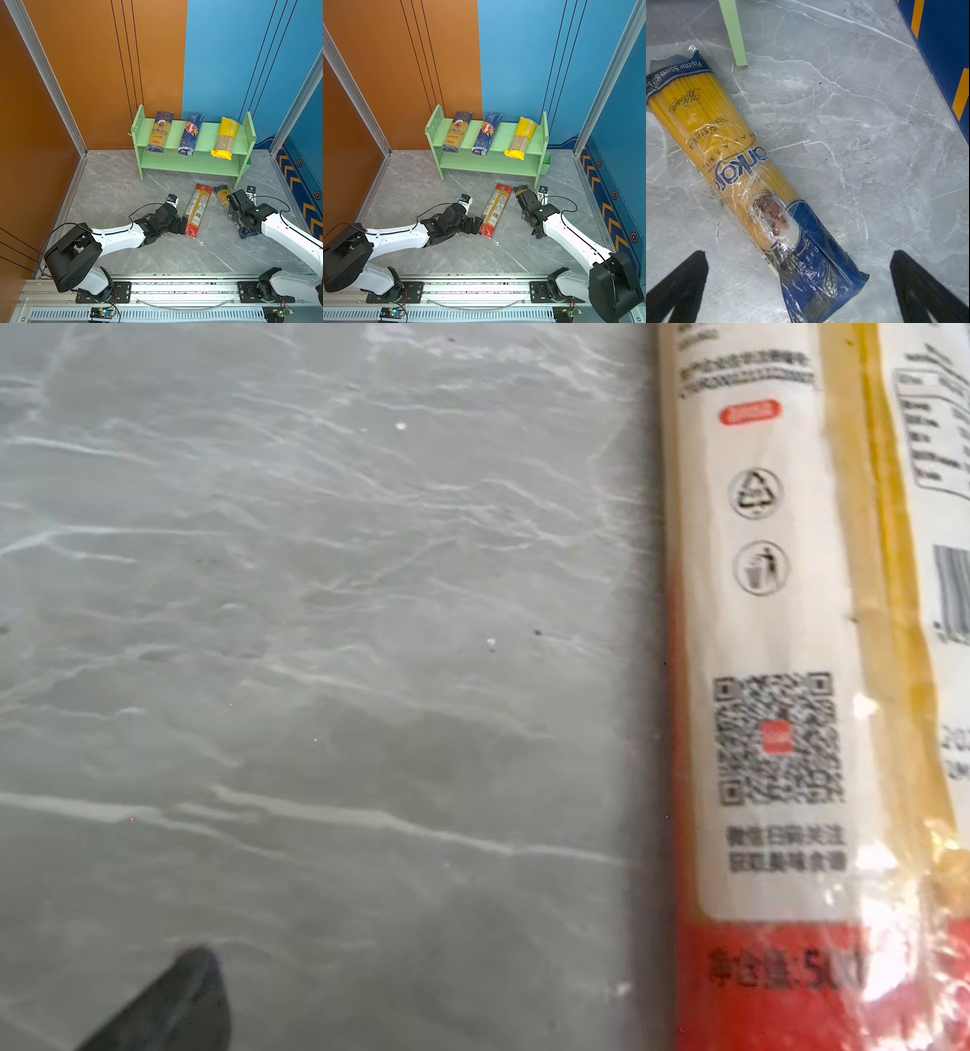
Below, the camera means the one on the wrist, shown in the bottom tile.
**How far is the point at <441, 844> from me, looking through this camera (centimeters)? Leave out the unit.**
16.6

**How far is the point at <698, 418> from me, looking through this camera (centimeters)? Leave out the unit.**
16.3

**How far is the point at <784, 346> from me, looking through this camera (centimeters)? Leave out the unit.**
15.8

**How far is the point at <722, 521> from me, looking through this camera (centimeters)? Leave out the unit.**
15.7

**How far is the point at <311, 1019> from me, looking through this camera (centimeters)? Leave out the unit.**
16.0

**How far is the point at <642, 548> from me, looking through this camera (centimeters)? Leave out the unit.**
18.1

